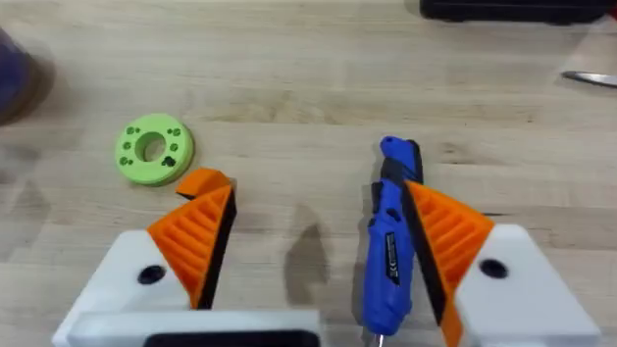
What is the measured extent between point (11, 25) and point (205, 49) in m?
0.290

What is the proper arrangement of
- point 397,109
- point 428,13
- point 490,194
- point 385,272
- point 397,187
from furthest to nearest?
point 428,13
point 397,109
point 490,194
point 397,187
point 385,272

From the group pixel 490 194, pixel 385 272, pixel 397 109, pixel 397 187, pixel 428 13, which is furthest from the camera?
pixel 428 13

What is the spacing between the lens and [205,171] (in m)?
0.365

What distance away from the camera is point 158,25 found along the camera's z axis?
19.56 inches

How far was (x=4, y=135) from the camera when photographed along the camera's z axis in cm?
46.5

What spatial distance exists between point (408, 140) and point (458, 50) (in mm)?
160

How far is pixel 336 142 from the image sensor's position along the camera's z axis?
0.433m

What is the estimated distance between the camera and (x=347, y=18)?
1.577 ft

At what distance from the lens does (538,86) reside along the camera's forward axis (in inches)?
17.13

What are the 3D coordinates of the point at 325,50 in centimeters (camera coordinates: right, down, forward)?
(2.2, -16.2, 46.9)

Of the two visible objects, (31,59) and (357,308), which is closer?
(357,308)

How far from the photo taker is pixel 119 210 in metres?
0.428

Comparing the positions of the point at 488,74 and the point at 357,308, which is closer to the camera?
the point at 357,308

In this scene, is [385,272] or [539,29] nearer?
[385,272]

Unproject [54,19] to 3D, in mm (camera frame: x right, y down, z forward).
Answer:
(-362, -221, 511)

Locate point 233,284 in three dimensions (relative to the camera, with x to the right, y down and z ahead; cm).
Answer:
(-8.2, 12.2, 39.6)

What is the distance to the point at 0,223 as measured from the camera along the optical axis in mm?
433

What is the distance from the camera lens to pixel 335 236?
403 millimetres

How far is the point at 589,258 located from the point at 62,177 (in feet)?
2.001

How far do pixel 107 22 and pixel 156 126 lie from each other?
0.201m

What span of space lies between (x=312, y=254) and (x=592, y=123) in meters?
0.363

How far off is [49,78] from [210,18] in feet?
0.756
